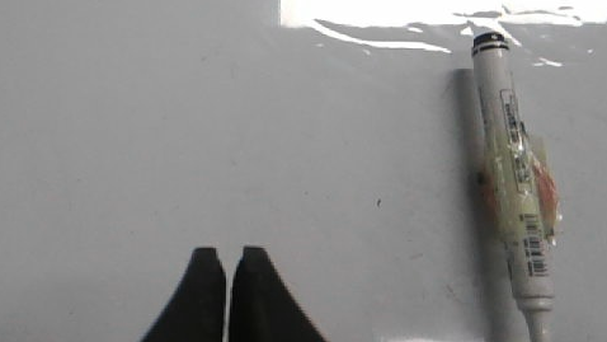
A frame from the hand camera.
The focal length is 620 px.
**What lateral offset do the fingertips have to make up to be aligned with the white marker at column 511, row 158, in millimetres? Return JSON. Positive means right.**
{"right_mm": 117}

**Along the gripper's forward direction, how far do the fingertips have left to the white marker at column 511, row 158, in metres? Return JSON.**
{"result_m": 0.136}

